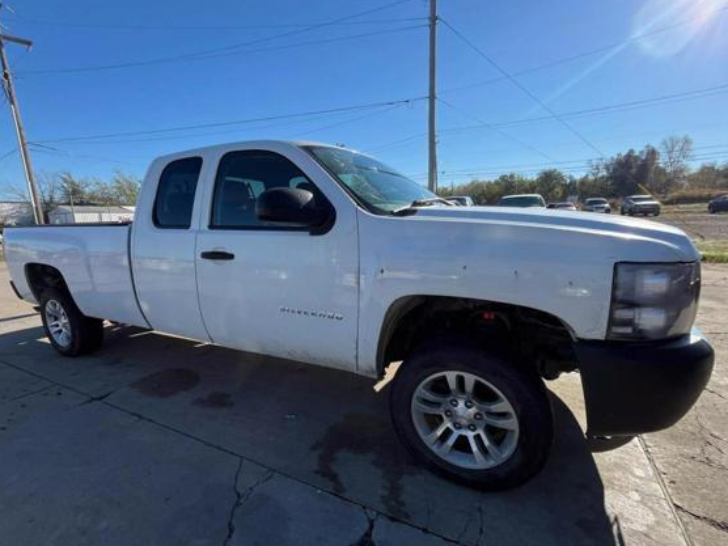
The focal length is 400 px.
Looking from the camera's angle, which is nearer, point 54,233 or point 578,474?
point 578,474

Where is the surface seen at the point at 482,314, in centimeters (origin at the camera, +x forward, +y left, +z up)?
(237, -69, -25)

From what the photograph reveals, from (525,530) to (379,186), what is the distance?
7.40ft

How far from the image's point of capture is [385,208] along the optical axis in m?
2.63

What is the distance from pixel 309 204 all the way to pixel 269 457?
5.49 feet

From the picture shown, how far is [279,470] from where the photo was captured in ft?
8.03

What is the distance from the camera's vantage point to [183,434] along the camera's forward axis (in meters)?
2.86

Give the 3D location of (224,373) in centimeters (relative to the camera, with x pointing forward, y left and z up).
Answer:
(395, 141, -102)

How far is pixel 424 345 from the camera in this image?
7.78ft

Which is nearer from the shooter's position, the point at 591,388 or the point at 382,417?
the point at 591,388

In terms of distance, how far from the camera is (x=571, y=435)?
9.36ft

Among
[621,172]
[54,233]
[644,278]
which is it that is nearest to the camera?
[644,278]

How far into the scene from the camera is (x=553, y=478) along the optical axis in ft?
7.86

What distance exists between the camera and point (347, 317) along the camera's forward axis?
2.46 meters

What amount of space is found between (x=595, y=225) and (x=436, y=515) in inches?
66.6

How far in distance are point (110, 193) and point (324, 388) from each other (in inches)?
2648

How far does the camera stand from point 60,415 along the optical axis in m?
3.15

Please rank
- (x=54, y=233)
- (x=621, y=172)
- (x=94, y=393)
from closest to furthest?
(x=94, y=393)
(x=54, y=233)
(x=621, y=172)

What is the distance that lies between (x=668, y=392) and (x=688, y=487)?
0.96 metres

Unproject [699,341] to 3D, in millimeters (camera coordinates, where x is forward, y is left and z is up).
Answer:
(1965, -1613, -330)

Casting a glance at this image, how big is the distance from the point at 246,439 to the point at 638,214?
1490 inches

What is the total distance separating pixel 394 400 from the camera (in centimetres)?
241

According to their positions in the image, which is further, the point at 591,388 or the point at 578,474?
the point at 578,474
